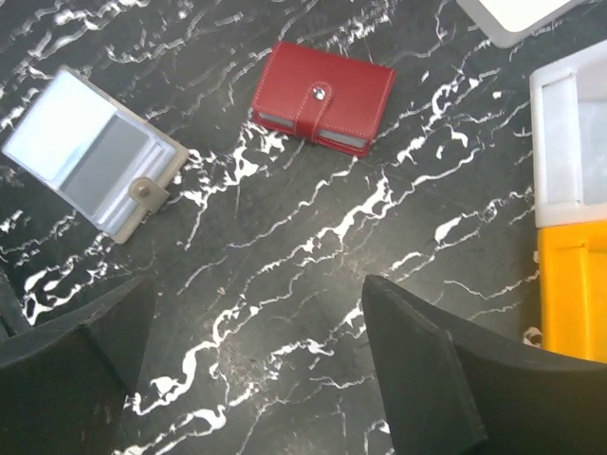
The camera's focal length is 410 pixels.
Measured at the fingertips, my distance to the translucent white plastic bin at (x=596, y=90) is 32.8 cm.
